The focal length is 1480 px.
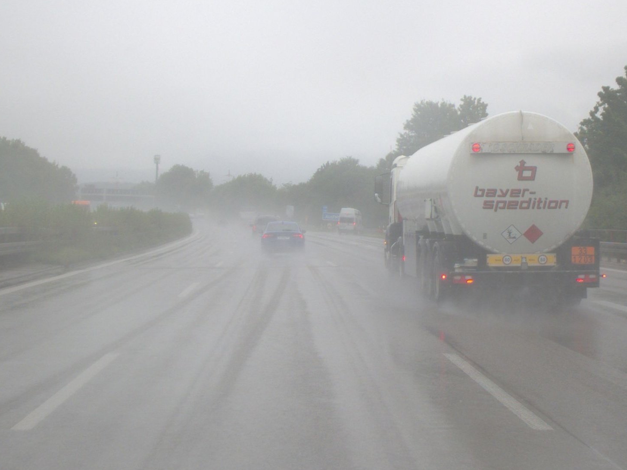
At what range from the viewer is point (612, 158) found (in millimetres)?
23152

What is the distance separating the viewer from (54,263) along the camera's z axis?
4420 centimetres

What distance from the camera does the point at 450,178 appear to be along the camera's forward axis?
23.3 meters

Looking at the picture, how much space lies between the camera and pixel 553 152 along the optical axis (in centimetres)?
2306

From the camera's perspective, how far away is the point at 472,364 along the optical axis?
23.2 meters

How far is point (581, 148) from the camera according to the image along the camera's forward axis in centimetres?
2304

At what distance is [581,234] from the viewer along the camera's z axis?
2315 cm

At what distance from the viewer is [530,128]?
2315cm

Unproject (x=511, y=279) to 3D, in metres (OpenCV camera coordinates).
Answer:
(3.11, 0.70, 23.21)

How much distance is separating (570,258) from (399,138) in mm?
3292

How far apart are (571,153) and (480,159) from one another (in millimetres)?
1413

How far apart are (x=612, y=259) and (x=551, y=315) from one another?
4.23ft

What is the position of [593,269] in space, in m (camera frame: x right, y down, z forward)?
(4.36, 0.53, 23.06)

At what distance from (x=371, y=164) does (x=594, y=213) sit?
3565mm

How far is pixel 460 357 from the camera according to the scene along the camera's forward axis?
23.3m

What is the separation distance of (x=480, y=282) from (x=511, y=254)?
803 mm

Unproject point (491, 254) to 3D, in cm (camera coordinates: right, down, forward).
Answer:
(280, 30, 2325)

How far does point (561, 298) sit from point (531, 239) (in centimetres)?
103
